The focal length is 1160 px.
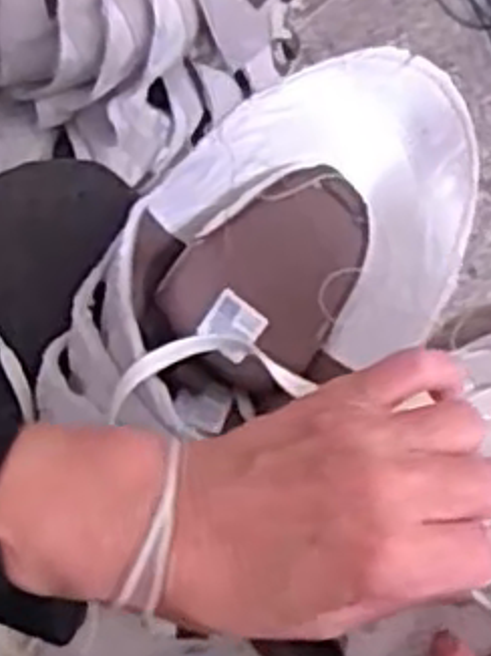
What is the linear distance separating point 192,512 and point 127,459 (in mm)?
26

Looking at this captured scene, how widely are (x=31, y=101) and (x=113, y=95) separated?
8.5 centimetres

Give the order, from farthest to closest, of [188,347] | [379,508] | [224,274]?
[224,274]
[188,347]
[379,508]

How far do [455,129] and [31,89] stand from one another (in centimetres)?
45.7

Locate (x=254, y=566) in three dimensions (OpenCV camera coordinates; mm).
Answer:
(3, 74, 361)

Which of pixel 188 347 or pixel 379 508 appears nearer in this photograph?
pixel 379 508

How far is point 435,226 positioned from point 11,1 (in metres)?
0.459

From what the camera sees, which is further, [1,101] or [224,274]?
[1,101]

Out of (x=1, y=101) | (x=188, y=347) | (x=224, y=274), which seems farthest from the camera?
(x=1, y=101)

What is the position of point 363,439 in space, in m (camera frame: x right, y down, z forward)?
(0.037, 0.035, 0.364)

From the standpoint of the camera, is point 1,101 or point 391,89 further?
point 1,101

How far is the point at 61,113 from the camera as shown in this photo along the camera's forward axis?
917mm

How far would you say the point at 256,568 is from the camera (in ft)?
1.182

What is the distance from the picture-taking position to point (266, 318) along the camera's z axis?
0.544m

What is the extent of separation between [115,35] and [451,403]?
1.850 feet

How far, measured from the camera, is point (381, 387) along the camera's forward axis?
384 millimetres

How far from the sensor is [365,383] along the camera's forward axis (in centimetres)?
38.5

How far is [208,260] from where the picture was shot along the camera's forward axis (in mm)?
536

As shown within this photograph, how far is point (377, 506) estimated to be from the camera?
34.7cm

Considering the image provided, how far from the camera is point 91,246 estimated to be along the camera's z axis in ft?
1.765

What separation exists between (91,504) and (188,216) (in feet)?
0.671

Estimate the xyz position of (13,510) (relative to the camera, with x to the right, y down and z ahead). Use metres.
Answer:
(-0.070, 0.055, 0.356)

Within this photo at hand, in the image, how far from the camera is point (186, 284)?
532 millimetres
